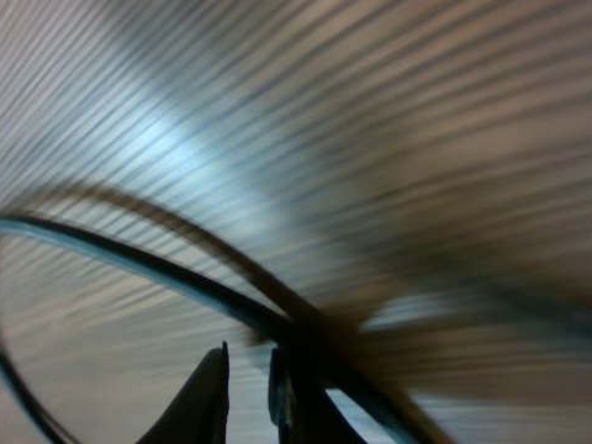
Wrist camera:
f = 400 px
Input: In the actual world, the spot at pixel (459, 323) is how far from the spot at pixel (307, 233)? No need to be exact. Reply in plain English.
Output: The distance is about 3 centimetres.
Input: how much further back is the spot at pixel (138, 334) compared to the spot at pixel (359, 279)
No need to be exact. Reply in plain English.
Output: Approximately 4 centimetres.
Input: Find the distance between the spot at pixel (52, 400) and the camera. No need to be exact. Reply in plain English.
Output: Somewhere near 16 centimetres.
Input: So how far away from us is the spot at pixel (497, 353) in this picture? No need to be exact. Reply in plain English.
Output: It's about 7 centimetres away.
